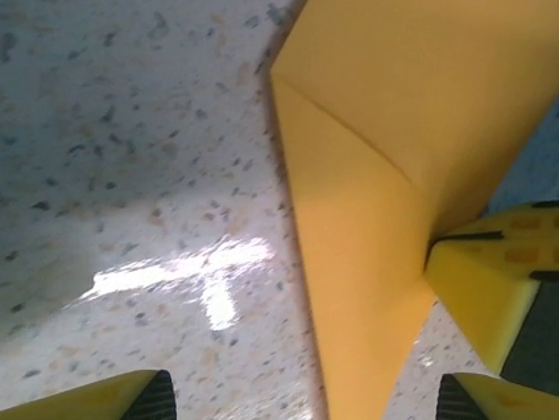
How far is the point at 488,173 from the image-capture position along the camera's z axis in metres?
0.174

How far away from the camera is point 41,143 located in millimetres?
98

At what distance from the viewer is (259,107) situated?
4.73 inches

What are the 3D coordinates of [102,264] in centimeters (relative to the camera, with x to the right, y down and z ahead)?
(-3.8, 1.2, 11.1)

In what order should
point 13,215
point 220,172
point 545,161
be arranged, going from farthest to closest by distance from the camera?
point 545,161, point 220,172, point 13,215

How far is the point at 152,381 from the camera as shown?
0.085 meters

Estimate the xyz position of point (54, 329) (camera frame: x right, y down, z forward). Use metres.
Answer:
(-0.047, 0.025, 0.110)

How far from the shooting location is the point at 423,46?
0.140 metres

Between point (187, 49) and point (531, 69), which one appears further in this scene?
point (531, 69)

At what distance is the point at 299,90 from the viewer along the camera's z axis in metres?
0.124

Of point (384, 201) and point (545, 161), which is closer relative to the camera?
point (384, 201)

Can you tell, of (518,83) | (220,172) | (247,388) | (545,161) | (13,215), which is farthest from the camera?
(545,161)

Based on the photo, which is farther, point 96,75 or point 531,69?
point 531,69

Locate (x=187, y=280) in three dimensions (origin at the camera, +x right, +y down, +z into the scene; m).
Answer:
(-0.022, 0.017, 0.124)

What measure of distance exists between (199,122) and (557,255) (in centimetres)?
10.8

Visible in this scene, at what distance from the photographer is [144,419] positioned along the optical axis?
81 mm

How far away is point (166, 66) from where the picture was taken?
106 millimetres

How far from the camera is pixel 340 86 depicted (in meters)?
0.130

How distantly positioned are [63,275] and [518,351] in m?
0.121

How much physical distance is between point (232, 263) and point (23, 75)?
62 mm

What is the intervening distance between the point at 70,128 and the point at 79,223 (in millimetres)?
20

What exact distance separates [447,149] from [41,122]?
11.3cm

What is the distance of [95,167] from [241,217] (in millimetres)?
37
